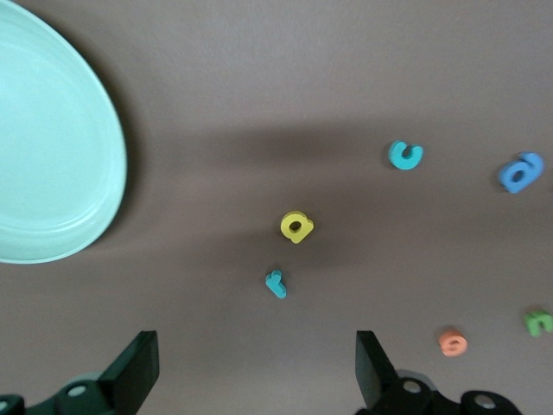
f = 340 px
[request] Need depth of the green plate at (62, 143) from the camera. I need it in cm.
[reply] 25.8 cm.
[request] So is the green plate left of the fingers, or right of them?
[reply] Left.
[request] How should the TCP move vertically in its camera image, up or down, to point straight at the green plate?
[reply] Up.
